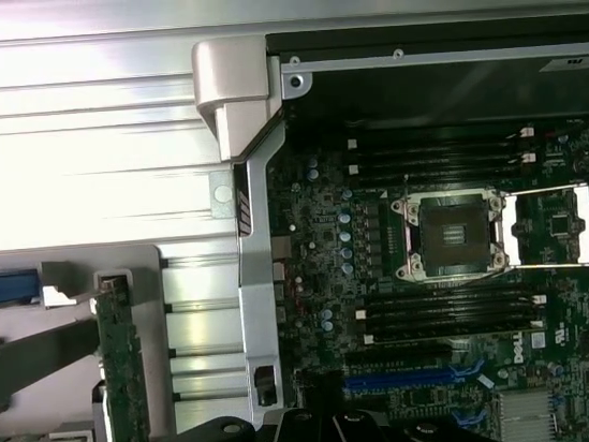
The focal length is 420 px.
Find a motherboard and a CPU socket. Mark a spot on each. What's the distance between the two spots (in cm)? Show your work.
Motherboard: at (447, 276), depth ~ 35.2 cm
CPU socket: at (454, 231), depth ~ 35.1 cm
Gap across the image ~ 3.8 cm
Depth gap = 35.2 - 35.1 = 0.1 cm
Distance = sqrt(gap across the image**2 + depth gap**2) = sqrt(3.8**2 + 0.1**2) = 3.8 cm
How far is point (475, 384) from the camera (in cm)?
35.7
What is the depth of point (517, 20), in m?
0.201
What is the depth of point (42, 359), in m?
0.281
